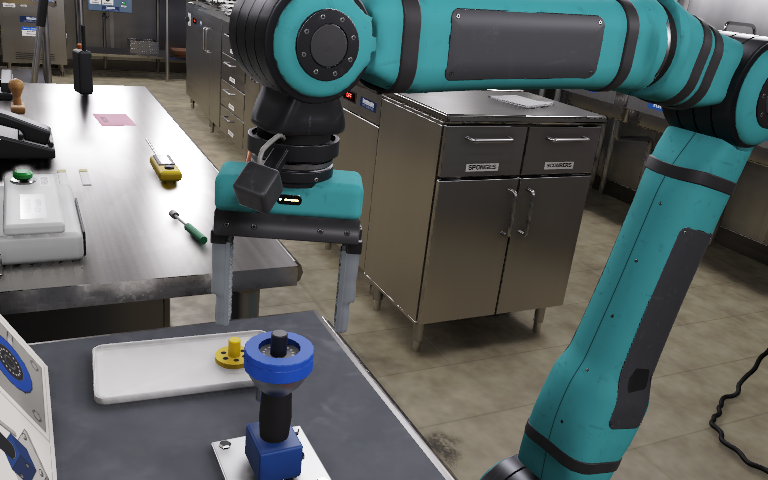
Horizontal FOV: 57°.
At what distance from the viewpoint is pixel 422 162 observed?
236.8cm

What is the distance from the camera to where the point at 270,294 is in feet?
9.57

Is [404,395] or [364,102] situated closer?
[404,395]

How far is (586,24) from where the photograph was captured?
24.07 inches

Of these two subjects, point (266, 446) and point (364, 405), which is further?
point (364, 405)

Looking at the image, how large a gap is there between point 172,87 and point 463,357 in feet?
17.78

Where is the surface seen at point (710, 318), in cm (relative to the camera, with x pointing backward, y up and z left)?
(-316.6, -35.4, -147.1)

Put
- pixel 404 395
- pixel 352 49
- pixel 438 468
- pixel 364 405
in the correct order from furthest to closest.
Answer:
pixel 404 395
pixel 364 405
pixel 438 468
pixel 352 49

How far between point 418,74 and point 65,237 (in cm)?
57.1

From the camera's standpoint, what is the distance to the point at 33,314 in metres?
1.68

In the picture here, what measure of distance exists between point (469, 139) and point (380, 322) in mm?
891

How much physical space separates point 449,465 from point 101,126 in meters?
1.29

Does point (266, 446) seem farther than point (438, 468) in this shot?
No

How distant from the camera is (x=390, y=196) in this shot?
8.517 ft

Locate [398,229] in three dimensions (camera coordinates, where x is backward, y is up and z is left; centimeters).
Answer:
(-255.7, 3.8, -5.3)

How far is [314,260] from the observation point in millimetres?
3301

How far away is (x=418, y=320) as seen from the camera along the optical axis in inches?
97.54

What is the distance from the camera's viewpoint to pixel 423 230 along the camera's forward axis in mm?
2393

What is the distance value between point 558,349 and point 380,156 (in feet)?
3.34

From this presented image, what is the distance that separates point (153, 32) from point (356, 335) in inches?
241.35

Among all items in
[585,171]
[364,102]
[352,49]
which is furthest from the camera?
[364,102]

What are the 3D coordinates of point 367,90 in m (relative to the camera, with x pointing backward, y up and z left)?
(-2.751, 0.585, 0.065)

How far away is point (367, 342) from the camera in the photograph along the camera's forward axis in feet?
8.62
